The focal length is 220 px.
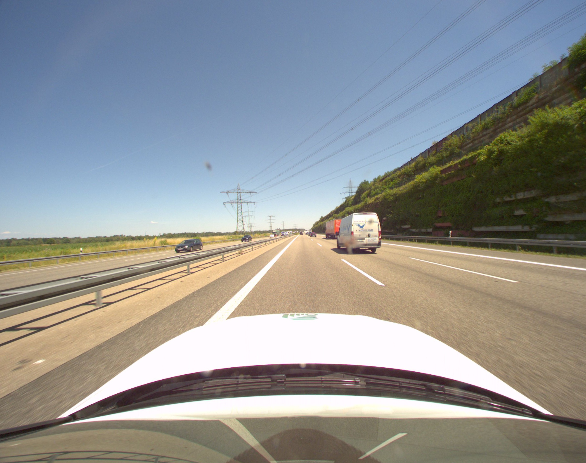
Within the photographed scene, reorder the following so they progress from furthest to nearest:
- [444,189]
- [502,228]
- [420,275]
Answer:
[444,189] → [502,228] → [420,275]

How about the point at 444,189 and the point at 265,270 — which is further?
the point at 444,189

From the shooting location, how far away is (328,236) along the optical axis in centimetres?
5405

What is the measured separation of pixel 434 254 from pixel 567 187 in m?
9.40

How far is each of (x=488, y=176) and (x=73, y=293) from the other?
26977 mm

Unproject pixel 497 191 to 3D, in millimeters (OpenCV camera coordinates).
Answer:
(17056, -3241, 18634)

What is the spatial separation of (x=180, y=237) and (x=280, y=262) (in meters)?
48.8

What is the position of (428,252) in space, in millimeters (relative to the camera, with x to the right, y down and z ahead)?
(8519, 1446, 14163)

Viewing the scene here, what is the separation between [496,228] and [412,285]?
60.9 ft

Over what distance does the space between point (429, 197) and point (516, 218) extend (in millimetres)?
12594

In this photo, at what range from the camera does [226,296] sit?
5.32m

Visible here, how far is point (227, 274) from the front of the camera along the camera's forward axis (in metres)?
8.27

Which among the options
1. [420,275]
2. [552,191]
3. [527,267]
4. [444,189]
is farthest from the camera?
[444,189]

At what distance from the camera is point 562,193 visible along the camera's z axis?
553 inches

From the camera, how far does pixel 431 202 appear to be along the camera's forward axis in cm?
2842

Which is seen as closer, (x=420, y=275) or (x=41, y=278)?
(x=420, y=275)

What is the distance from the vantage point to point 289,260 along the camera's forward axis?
1193 centimetres

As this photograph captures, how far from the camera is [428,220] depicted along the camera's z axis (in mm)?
28268

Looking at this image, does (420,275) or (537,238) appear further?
(537,238)

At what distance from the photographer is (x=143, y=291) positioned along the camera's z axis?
20.2 feet

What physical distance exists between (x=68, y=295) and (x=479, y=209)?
27.0m

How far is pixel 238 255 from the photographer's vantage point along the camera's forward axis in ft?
54.0

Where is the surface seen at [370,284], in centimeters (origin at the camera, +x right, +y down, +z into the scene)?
(213, 153, 633)
